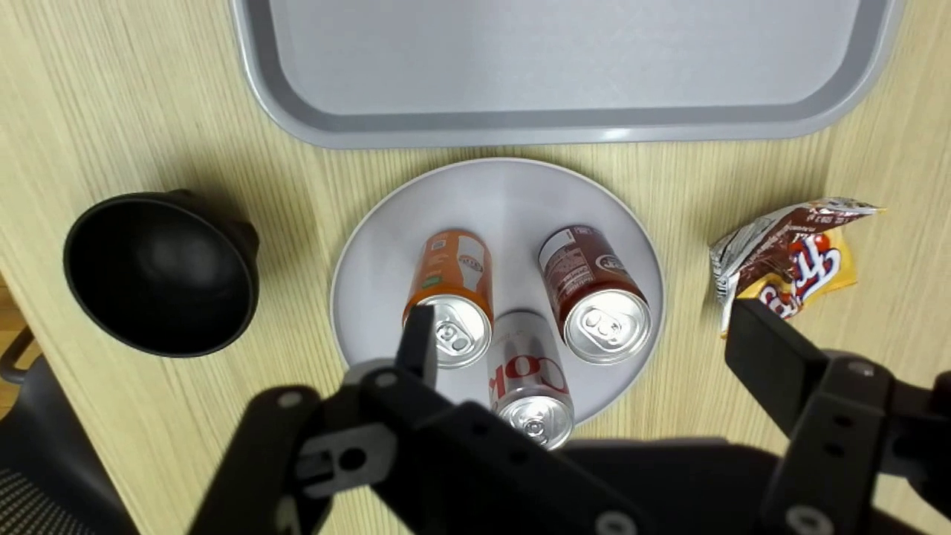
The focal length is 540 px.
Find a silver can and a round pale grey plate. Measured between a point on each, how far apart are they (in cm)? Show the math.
Silver can: pixel (528, 372), depth ≈ 36.9 cm
Round pale grey plate: pixel (505, 189), depth ≈ 39.5 cm
Offset across the image ≈ 12.9 cm
Depth offset = 39.5 − 36.9 = 2.6 cm
Distance = √(offset across the image² + depth offset²) = √(12.9² + 2.6²) = 13.2 cm
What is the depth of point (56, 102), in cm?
36.6
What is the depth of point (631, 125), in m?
0.365
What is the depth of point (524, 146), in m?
0.385
